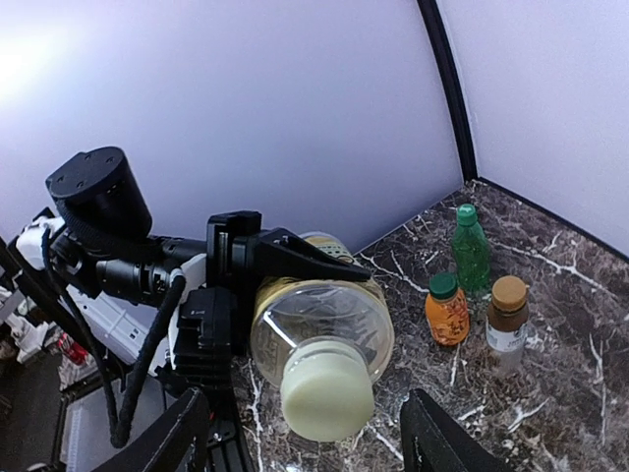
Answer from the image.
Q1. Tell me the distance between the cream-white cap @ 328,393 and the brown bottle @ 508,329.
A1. About 12.5in apart.

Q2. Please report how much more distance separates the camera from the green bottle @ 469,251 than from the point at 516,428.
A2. Roughly 5.7in.

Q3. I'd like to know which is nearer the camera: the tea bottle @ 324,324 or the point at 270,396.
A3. The tea bottle @ 324,324 is nearer the lens.

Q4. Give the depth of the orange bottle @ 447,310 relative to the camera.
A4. Looks like 16.8in.

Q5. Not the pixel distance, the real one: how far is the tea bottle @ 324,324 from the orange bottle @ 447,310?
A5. About 13.3in, straight-line.

